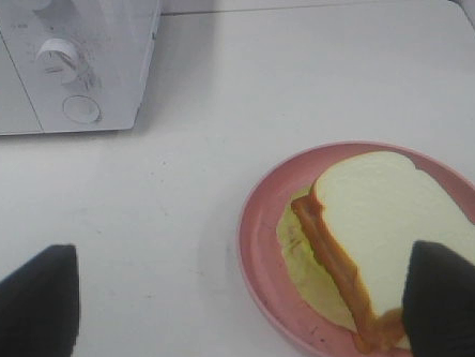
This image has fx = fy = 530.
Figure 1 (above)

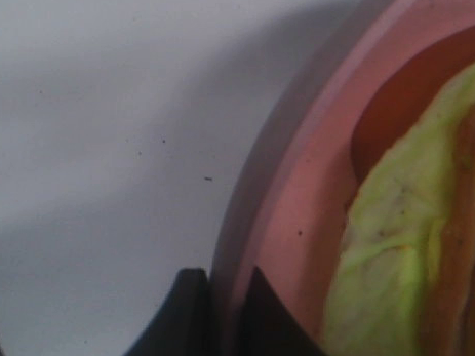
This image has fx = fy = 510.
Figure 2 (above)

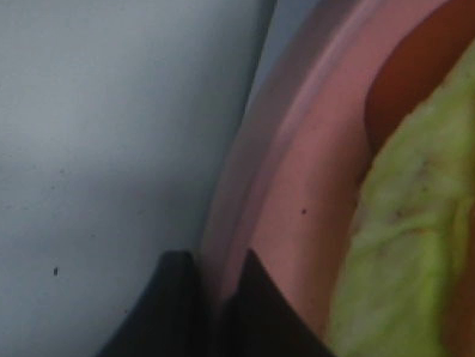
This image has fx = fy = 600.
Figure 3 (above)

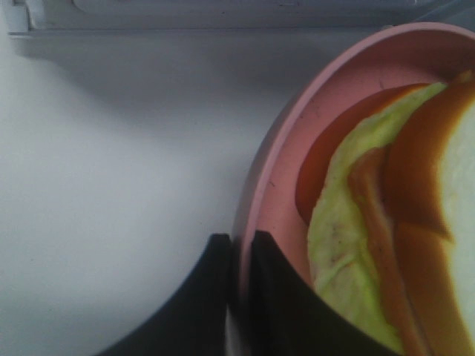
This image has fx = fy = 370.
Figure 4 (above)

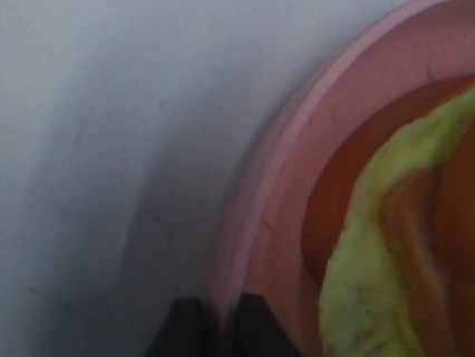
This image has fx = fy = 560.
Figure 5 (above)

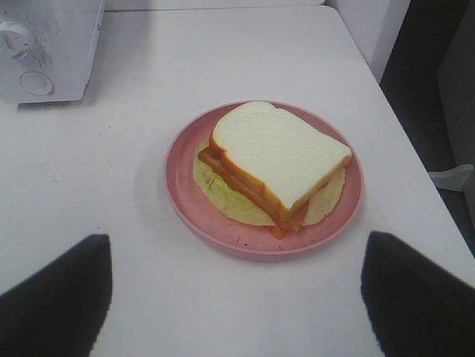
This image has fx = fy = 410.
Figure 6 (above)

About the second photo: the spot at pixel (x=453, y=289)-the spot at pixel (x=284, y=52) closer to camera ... spot at pixel (x=453, y=289)
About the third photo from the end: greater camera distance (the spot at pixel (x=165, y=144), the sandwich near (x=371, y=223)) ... spot at pixel (x=165, y=144)
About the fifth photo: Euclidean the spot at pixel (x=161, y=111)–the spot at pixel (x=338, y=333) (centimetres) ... 7.0
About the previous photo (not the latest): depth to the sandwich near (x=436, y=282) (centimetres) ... 13.2
